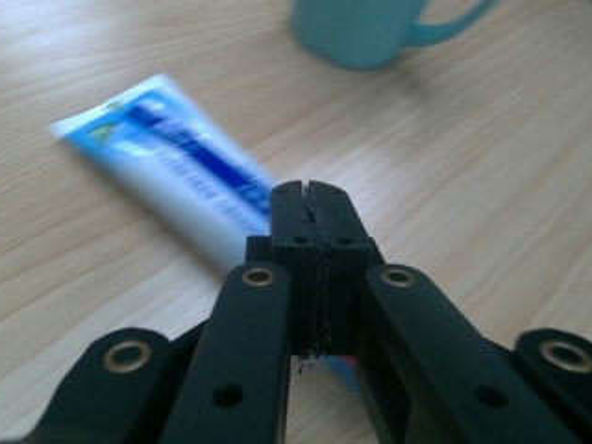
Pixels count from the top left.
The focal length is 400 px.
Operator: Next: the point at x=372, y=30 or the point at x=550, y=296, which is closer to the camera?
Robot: the point at x=550, y=296
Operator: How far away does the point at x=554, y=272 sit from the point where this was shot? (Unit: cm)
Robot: approx. 18.9cm
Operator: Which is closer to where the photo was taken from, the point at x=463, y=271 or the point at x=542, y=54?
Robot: the point at x=463, y=271
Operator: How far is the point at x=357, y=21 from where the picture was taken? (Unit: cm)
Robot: approx. 20.7cm
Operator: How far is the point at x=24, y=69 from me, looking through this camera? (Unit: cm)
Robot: approx. 19.9cm
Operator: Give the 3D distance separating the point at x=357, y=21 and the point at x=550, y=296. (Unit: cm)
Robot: approx. 16.1cm
